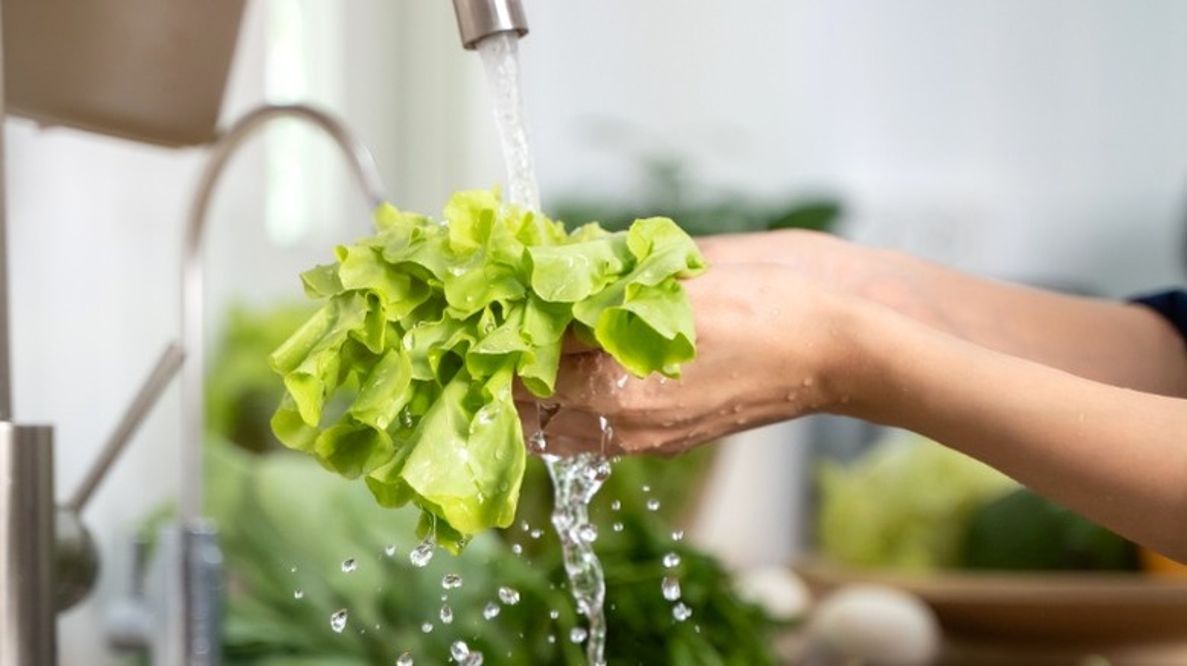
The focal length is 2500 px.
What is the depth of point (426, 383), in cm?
106.5
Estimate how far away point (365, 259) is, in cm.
107.7
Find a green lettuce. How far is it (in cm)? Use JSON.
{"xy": [467, 347], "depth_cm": 105.0}
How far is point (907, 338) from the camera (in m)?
1.10
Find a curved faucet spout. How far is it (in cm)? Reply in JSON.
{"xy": [197, 272], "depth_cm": 159.3}
